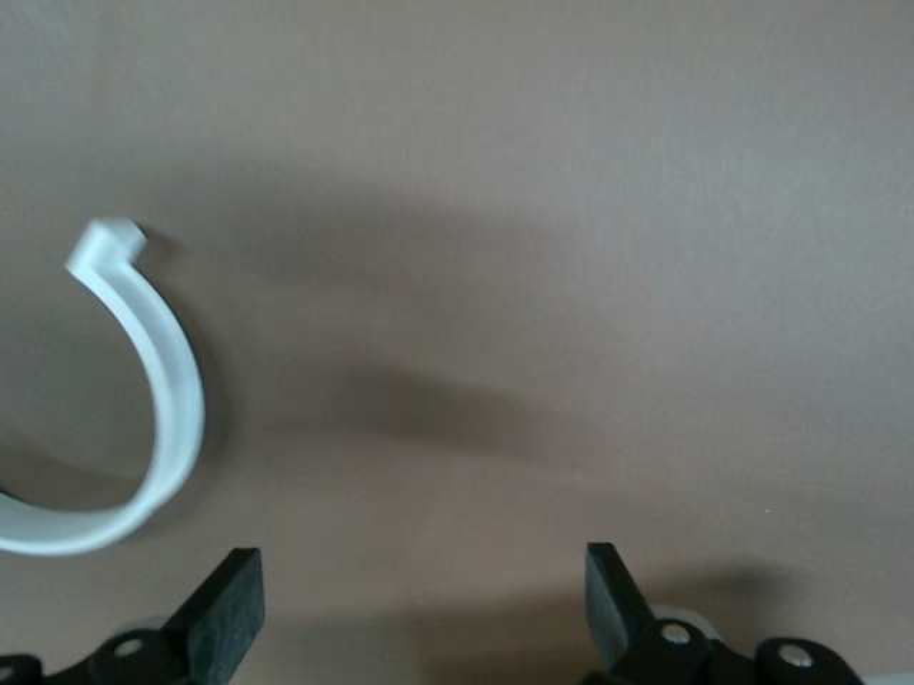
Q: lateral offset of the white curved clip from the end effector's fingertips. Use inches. Left: 5.8 inches
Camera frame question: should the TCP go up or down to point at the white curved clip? Up
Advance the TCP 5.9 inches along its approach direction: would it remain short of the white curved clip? No
